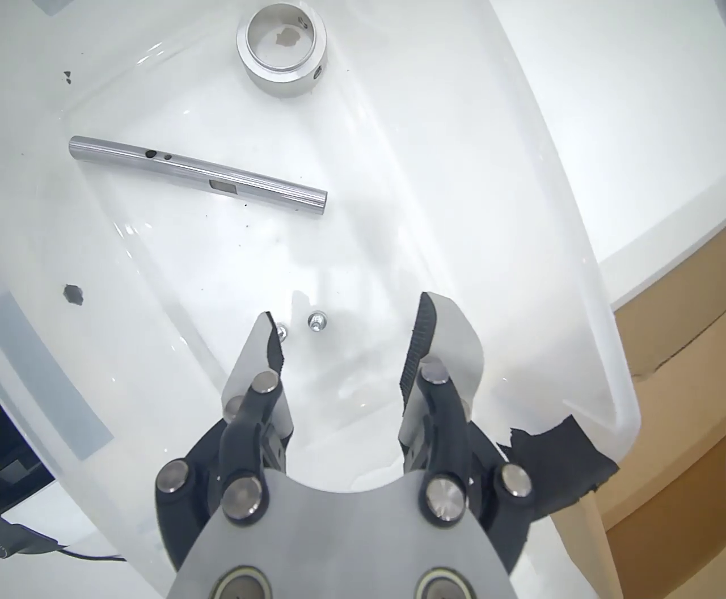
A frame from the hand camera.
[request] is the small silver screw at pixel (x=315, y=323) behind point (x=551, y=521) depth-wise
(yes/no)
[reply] no
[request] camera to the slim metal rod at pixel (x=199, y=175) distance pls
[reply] roughly 16.1 cm
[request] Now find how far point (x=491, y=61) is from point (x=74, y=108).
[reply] roughly 27.0 cm
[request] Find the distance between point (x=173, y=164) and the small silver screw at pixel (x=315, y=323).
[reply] roughly 12.8 cm
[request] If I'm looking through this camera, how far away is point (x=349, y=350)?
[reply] roughly 18.7 cm
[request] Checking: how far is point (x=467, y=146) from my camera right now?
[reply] roughly 17.6 cm
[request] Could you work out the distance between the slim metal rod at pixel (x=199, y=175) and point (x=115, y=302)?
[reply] roughly 9.6 cm
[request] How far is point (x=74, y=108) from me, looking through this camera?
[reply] roughly 15.3 cm
